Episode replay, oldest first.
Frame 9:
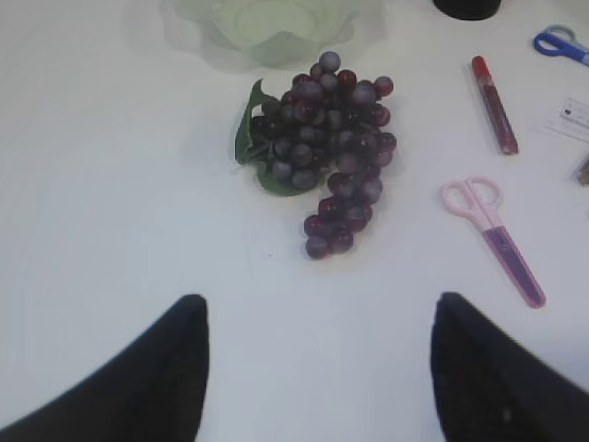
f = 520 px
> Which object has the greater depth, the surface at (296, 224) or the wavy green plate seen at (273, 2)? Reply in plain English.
It would be the wavy green plate seen at (273, 2).
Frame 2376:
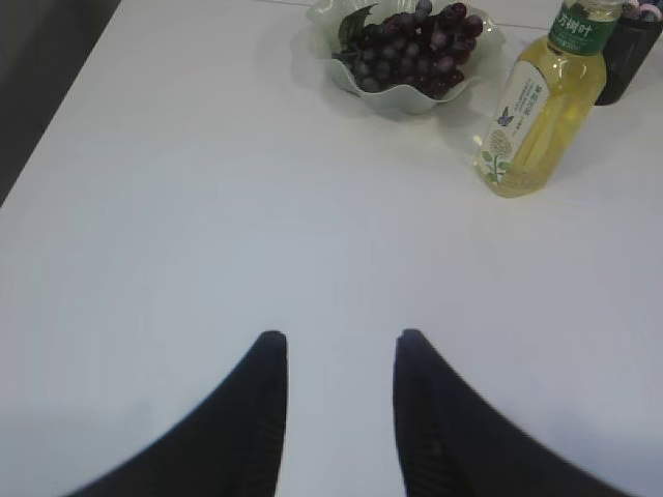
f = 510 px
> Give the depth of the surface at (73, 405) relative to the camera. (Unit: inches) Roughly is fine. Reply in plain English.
Around 13 in.
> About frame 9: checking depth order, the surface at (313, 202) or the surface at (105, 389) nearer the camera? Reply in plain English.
That's the surface at (105, 389).
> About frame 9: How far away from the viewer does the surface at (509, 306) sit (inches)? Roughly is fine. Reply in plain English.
I'd say 15 in.
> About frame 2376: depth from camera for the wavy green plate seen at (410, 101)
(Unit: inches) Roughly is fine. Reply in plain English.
Its depth is about 20 in.
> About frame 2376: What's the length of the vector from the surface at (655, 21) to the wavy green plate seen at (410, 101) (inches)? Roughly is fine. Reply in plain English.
I'd say 10 in.
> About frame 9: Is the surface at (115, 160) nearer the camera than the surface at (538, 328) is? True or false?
False.
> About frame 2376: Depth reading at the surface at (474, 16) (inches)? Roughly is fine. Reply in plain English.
Its depth is about 21 in.
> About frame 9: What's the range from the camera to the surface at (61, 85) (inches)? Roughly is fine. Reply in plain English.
I'd estimate 20 in.
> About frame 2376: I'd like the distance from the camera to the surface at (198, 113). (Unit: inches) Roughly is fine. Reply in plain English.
Around 21 in.
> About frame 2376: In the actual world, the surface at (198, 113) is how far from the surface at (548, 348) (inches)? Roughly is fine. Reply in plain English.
Straight line: 15 in.
